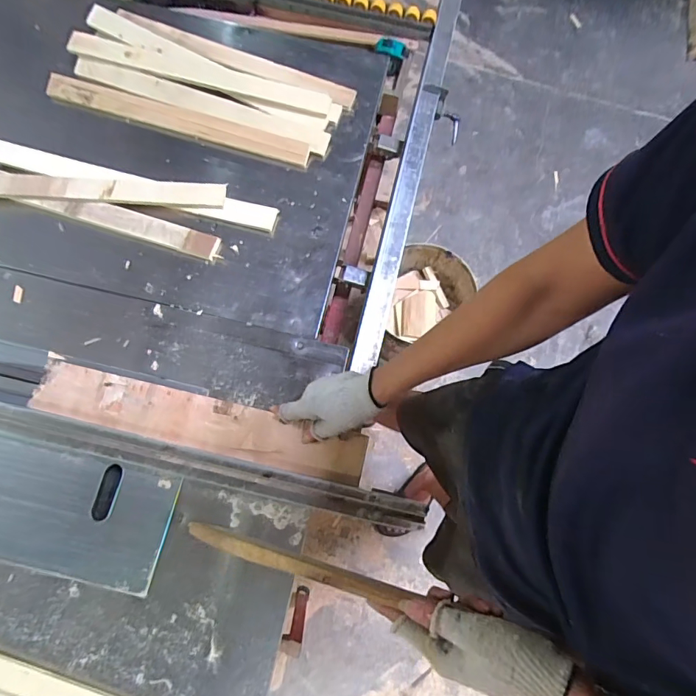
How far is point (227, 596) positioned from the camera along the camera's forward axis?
591 mm

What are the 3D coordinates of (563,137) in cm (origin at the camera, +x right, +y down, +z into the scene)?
(75.0, -73.4, 153.2)

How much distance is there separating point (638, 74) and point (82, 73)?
69.41 inches

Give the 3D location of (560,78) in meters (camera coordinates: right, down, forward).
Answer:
(0.769, -0.973, 1.588)

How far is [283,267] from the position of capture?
711 millimetres

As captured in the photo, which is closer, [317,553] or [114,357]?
[114,357]

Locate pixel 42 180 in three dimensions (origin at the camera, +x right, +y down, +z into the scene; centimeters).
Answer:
(-49.6, -27.2, 70.8)

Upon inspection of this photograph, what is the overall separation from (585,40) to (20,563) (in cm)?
216.9

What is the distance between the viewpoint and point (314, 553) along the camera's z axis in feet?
3.957

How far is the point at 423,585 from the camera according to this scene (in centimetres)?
121.6

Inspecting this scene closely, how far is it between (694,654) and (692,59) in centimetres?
201.3

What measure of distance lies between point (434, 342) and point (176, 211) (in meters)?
0.499

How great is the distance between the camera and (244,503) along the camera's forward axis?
2.029 feet

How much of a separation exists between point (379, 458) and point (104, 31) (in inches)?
46.24

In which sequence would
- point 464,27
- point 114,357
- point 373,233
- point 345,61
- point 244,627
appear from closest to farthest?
point 244,627
point 114,357
point 345,61
point 373,233
point 464,27

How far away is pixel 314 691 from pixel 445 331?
1169mm

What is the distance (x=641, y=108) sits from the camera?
4.961 feet

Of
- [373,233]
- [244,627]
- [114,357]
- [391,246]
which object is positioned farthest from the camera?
[373,233]

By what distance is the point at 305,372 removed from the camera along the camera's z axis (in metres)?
0.667

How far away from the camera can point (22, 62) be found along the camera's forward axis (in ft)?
2.572

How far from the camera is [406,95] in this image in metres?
1.583

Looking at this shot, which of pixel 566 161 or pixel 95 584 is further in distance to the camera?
pixel 566 161
